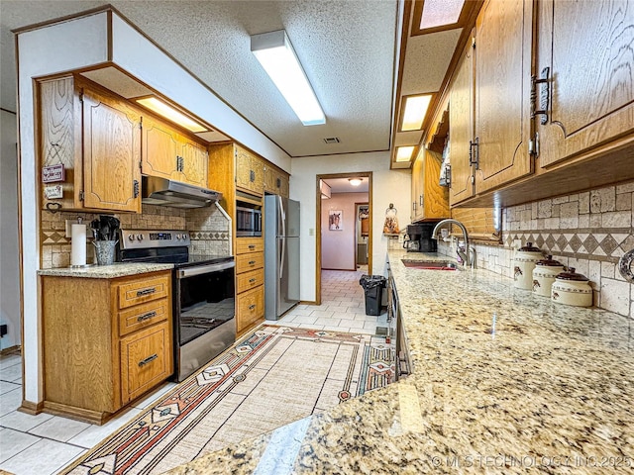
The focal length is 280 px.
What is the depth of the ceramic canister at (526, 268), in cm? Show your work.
Edge pixels: (532, 243), (516, 287)
Physical size: about 22.0 cm
Apparent size = sqrt((532 - 516)^2 + (287 - 243)^2) = 47 px
Distance = focal length * physical size / apparent size = 280 * 22.0 / 47 = 131.1 cm
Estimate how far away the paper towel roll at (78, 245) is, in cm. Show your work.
Edge pixels: (78, 223), (78, 267)
Physical size: about 28.7 cm
Apparent size = 267 - 223 = 44 px
Distance = focal length * physical size / apparent size = 280 * 28.7 / 44 = 182.6 cm
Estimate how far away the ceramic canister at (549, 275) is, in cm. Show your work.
Edge pixels: (554, 259), (535, 293)
Physical size: about 16.4 cm
Apparent size = sqrt((554 - 535)^2 + (293 - 259)^2) = 39 px
Distance = focal length * physical size / apparent size = 280 * 16.4 / 39 = 117.7 cm
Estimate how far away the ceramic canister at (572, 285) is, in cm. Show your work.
Edge pixels: (550, 290), (593, 290)
Physical size: about 15.2 cm
Apparent size = 593 - 550 = 43 px
Distance = focal length * physical size / apparent size = 280 * 15.2 / 43 = 99.0 cm
